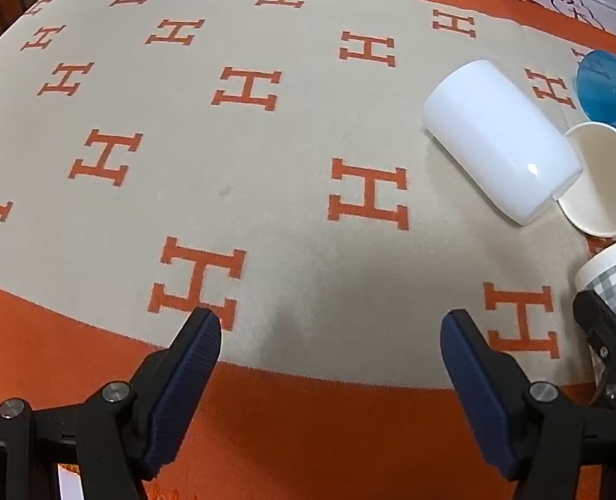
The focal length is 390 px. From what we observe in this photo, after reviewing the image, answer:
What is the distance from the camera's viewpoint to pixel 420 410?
169mm

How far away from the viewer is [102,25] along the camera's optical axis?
308mm

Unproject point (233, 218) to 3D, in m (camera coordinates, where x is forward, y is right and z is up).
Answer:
(0.213, -0.041, 0.017)

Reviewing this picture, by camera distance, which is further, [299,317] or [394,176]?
[394,176]

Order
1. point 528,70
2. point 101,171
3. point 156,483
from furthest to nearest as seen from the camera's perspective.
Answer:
point 528,70 > point 101,171 > point 156,483

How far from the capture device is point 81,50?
0.289 meters

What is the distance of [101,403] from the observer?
75 millimetres

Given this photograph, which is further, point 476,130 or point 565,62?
point 565,62

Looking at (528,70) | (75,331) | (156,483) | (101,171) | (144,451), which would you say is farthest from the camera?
(528,70)

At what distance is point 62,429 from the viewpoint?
71 millimetres

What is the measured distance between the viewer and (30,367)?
0.547 ft

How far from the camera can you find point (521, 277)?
20.0 centimetres

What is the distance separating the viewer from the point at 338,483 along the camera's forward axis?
0.502 feet

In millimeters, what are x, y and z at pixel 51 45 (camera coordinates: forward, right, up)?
(296, -270, 199)

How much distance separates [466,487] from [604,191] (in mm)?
192

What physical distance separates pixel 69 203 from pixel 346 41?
0.815 feet

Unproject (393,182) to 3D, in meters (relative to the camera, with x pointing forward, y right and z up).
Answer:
(0.227, 0.051, 0.040)

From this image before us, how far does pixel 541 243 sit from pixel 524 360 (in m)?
0.077

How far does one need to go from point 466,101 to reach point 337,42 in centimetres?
14.8

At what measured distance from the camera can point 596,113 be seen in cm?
26.0

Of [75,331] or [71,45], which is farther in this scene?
[71,45]

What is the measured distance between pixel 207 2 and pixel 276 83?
15.7 centimetres

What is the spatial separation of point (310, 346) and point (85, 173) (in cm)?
18.0
